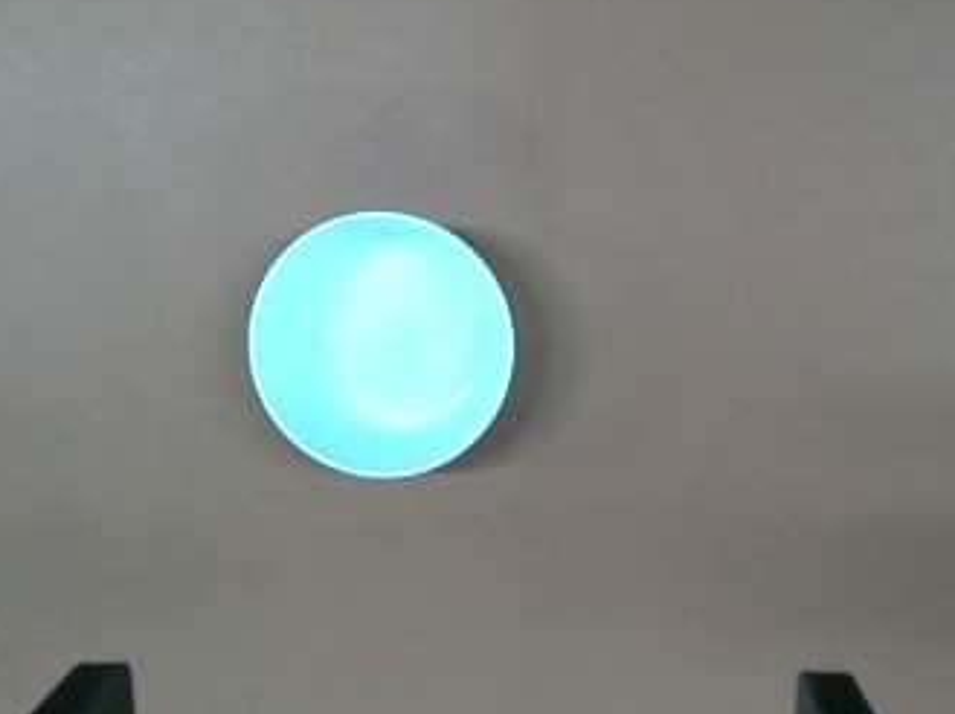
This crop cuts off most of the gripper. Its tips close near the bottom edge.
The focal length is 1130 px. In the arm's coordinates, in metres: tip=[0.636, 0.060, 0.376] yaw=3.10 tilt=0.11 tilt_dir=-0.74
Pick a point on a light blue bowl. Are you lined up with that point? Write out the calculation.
Light blue bowl: at (378, 341)
Spot straight below the gripper: (586, 373)
Gap right in the image ≈ -0.099 m
Gap up in the image ≈ 0.017 m
Image right, in the arm's axes = (cos(yaw), sin(yaw)) = (cos(3.10), sin(3.10)) = (-0.999, 0.042)
Image up, in the arm's axes = (-sin(yaw), cos(yaw)) = (-0.042, -0.999)
Move = gap right · image right + gap up · image up = -0.099 · (-0.999, 0.042) + 0.017 · (-0.042, -0.999) = (0.098, -0.021) m
Target = tip + move = (0.636, 0.060) + (0.098, -0.021) = (0.734, 0.039) m
Length of the move = √(0.098² + (-0.021)²) = 0.100 m
Lined up (within 0.02 m)? 0.100 ≥ 0.02, so no
